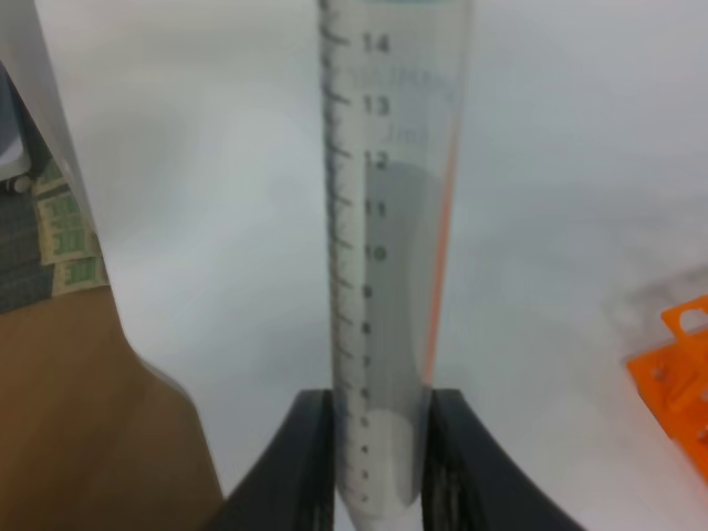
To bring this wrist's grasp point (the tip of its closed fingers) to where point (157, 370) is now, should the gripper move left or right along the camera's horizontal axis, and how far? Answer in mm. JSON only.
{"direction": "left", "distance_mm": 108}

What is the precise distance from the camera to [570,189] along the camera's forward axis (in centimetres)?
43.5

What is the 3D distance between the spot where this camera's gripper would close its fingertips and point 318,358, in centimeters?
24.4

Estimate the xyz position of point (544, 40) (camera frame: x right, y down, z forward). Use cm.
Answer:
(14.4, -17.3, 52.0)

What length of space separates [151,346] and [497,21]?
363mm

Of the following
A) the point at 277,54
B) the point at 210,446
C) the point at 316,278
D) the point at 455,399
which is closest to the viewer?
the point at 455,399

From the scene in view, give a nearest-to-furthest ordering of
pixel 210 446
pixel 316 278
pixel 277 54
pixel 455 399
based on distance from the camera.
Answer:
pixel 455 399, pixel 210 446, pixel 316 278, pixel 277 54

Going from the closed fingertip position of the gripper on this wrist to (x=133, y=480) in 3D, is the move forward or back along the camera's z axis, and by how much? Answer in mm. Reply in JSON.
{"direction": "back", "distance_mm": 24}

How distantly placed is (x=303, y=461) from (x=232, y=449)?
0.854ft

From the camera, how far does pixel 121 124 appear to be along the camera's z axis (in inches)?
18.07

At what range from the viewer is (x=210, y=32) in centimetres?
51.7

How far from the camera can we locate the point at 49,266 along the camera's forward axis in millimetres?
1179

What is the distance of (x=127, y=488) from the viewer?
0.310ft

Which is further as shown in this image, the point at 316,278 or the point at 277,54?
the point at 277,54

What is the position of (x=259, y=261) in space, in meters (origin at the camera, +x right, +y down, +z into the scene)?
(-0.057, -0.003, 0.398)

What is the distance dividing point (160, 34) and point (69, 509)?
1.613 ft

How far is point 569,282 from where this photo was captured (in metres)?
0.394

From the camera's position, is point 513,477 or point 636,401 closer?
point 513,477

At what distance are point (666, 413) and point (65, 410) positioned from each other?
3.091 feet

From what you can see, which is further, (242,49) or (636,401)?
(242,49)

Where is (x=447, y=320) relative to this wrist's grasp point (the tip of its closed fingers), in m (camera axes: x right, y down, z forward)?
(0.049, 0.001, 0.258)

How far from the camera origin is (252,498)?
80 millimetres

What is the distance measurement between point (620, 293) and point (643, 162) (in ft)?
0.362

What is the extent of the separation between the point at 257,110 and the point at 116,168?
0.102m

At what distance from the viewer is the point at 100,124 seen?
45.8 centimetres

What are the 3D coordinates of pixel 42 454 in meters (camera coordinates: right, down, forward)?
(-0.467, 0.280, 1.014)

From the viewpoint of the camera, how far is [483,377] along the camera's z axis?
0.359 m
